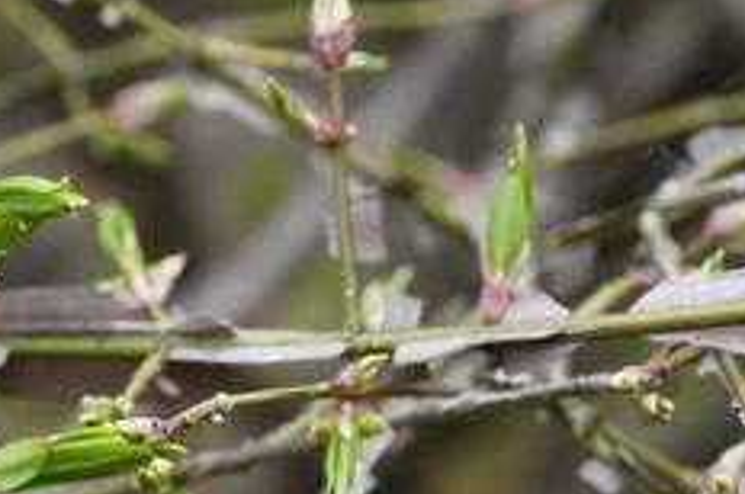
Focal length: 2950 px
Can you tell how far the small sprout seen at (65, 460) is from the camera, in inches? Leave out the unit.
9.6

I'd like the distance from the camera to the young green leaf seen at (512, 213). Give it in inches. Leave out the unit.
10.8

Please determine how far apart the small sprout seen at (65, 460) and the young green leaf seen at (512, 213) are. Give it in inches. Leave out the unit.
2.2

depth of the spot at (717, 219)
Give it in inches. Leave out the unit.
11.7

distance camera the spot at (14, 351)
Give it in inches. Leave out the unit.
11.3

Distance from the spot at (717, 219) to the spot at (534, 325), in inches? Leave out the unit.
1.6

